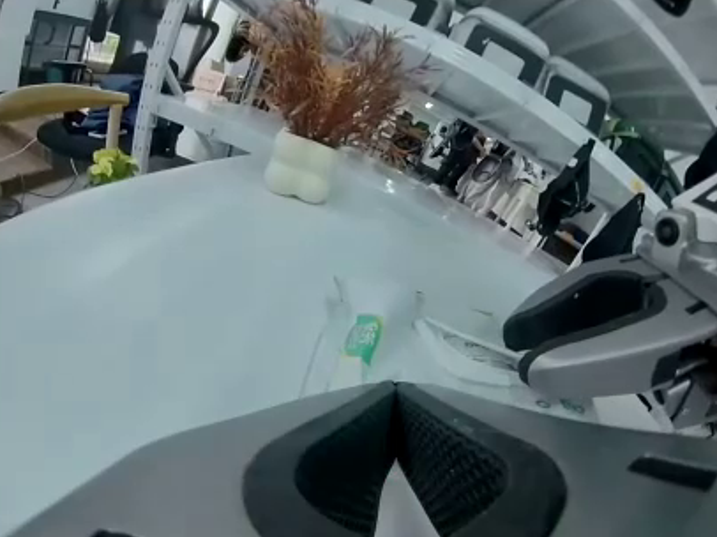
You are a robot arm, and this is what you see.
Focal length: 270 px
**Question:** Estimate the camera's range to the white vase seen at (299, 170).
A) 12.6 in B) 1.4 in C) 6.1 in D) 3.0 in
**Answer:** A

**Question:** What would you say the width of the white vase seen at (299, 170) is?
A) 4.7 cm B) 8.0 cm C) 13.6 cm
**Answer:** B

